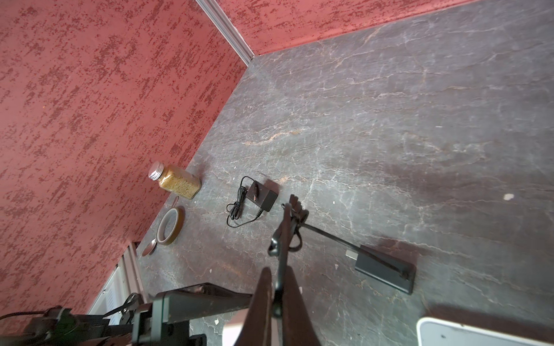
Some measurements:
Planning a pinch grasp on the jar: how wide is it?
5.9 cm
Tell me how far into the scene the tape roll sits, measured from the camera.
50.8 cm
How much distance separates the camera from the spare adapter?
34.2 cm
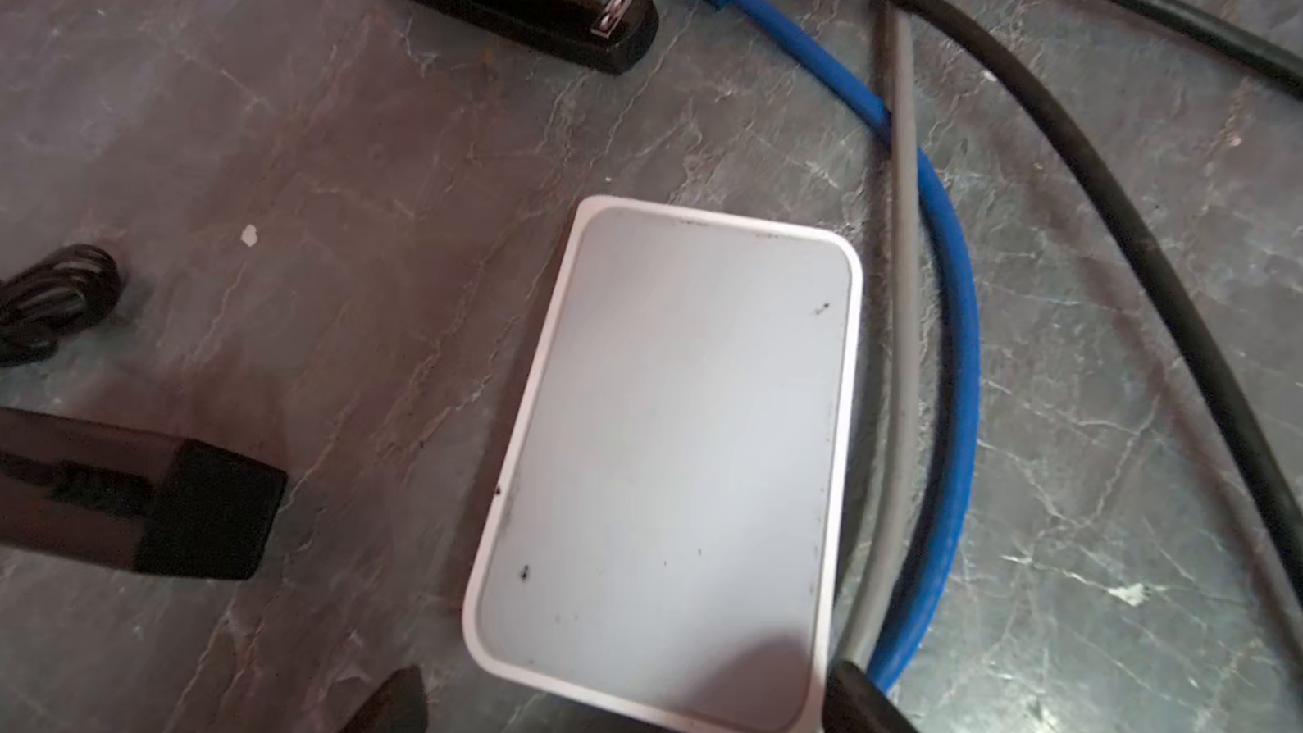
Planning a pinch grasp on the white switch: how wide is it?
6.9 cm
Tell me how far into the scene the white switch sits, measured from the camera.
11.4 cm
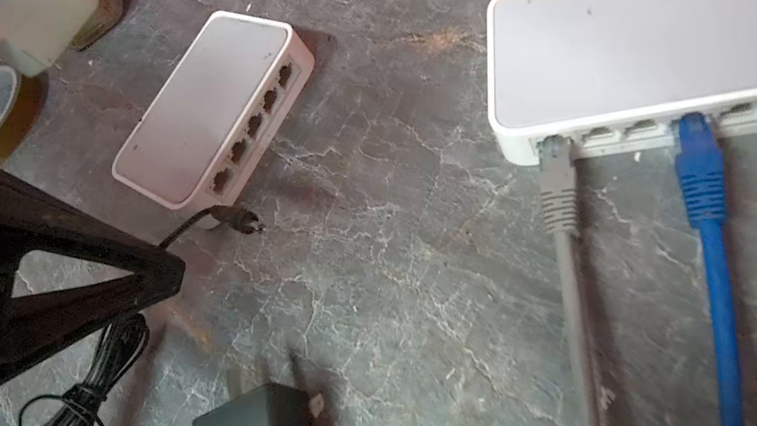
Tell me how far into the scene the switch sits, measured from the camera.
25.5 cm
